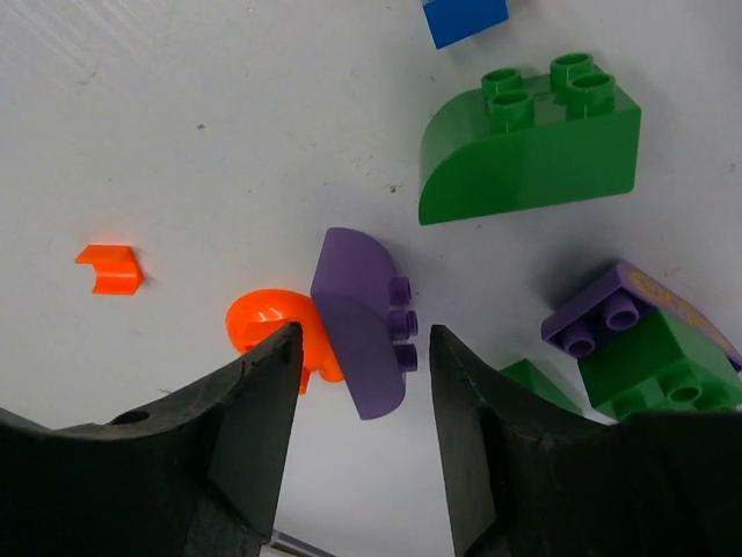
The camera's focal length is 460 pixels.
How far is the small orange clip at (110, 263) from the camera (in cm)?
17.1
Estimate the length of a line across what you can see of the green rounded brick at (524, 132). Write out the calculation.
Real span ≈ 3.4 cm
Opposite edges: (514, 67), (536, 207)
Apparent span = √((536 - 514)² + (207 - 67)²) = 142 px
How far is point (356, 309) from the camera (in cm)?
12.9
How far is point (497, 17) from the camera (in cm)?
9.2
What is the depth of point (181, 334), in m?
0.19
